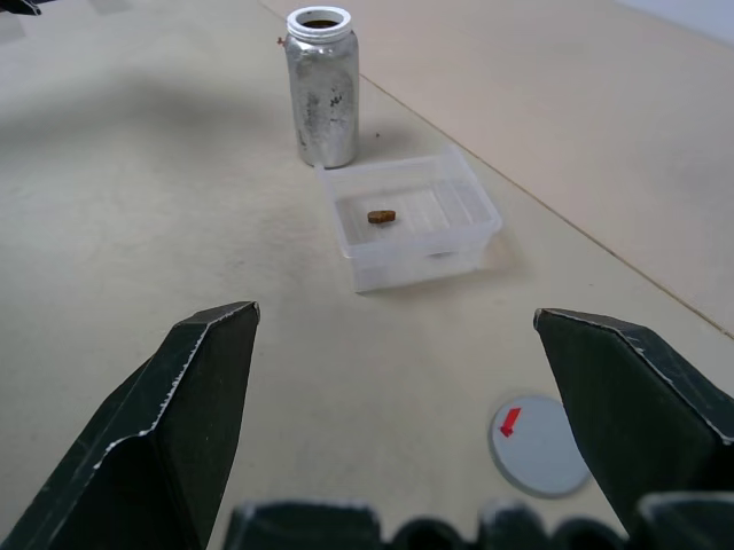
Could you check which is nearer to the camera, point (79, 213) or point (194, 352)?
Point (194, 352) is in front.
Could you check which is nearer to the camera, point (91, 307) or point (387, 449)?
Point (387, 449) is in front.
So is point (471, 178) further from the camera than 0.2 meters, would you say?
yes
